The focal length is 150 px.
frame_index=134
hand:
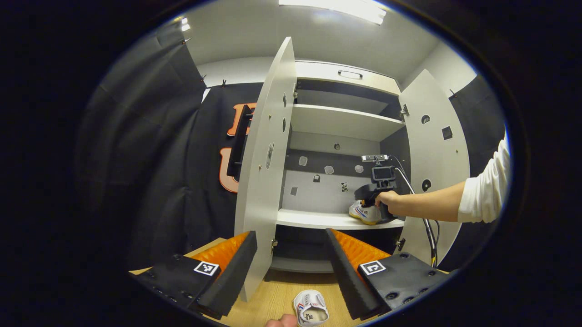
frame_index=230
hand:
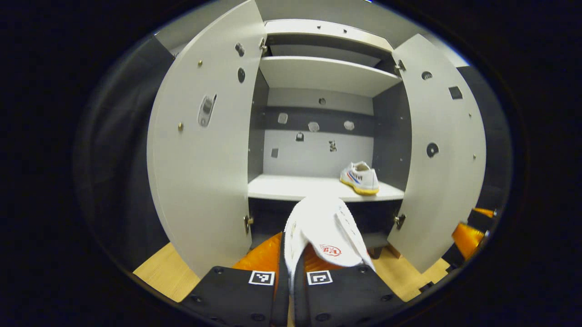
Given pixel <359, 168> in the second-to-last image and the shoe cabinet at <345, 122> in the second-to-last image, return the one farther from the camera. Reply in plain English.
Seen from the camera, of pixel <359, 168> in the second-to-last image and the shoe cabinet at <345, 122> in the second-to-last image the further one is pixel <359, 168> in the second-to-last image.
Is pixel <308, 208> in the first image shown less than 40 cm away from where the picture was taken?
No
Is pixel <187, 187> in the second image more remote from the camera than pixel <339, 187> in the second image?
No
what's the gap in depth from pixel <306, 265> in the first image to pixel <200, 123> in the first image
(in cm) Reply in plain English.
The additional distance from the camera to pixel <200, 123> in the first image, beyond pixel <306, 265> in the first image, is 53.4 cm.
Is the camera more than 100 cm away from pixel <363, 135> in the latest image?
No
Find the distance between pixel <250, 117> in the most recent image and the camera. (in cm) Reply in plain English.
Pixel <250, 117> in the most recent image is at a depth of 38.6 cm.
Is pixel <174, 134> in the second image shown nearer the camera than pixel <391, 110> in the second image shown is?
Yes
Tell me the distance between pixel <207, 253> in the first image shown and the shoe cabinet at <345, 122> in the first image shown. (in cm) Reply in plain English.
The Euclidean distance from pixel <207, 253> in the first image shown to the shoe cabinet at <345, 122> in the first image shown measures 68.8 cm.
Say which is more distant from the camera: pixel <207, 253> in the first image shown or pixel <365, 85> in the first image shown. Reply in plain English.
Comparing pixel <365, 85> in the first image shown and pixel <207, 253> in the first image shown, the more distant object is pixel <365, 85> in the first image shown.
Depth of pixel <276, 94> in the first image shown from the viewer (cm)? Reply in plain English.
The range from the camera to pixel <276, 94> in the first image shown is 27.2 cm.
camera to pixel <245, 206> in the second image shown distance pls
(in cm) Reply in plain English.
The picture puts pixel <245, 206> in the second image shown at a depth of 38.3 cm.
